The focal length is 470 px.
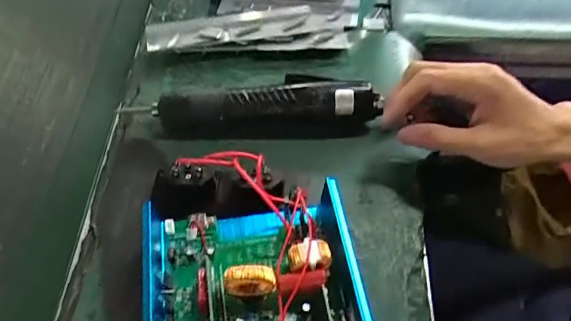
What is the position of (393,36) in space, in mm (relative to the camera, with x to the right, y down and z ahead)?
(109, -127, 496)

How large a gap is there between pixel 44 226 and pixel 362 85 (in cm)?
30.3

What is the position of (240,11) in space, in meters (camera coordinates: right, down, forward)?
(-0.050, -0.163, 0.515)

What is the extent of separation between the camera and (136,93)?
18.12 inches

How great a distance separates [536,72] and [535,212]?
565 mm

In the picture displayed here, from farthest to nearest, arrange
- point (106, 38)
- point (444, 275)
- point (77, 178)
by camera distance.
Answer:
point (444, 275), point (106, 38), point (77, 178)

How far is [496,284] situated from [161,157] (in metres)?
0.933

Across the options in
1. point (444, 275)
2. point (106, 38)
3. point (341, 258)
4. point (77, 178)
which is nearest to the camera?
point (341, 258)

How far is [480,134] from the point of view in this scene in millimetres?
358

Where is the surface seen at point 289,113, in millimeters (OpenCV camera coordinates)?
(3, -42, 415)

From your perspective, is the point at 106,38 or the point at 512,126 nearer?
the point at 512,126

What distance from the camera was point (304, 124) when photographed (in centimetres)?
42.7

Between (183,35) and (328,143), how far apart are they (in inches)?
7.15

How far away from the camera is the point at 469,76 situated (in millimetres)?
357

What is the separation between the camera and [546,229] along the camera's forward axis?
1.025 m

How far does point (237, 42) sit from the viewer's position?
47.6 centimetres

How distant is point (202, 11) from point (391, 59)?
23.2cm

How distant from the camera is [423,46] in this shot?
0.495 meters

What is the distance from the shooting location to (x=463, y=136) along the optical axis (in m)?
0.364

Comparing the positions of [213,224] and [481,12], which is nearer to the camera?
[213,224]

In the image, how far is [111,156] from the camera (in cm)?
42.0

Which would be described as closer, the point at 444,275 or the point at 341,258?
the point at 341,258

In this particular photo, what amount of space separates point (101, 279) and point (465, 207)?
3.720 feet
